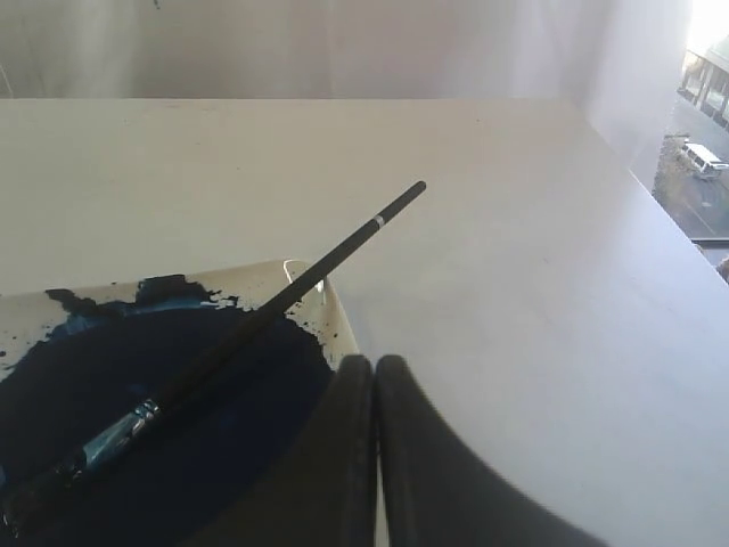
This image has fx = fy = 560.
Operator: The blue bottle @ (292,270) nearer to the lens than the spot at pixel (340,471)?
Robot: No blue bottle in this image.
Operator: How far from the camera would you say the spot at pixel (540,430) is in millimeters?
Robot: 303 mm.
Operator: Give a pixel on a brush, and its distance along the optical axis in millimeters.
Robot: (263,309), 348 mm
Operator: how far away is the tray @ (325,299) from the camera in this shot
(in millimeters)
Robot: 370 mm.
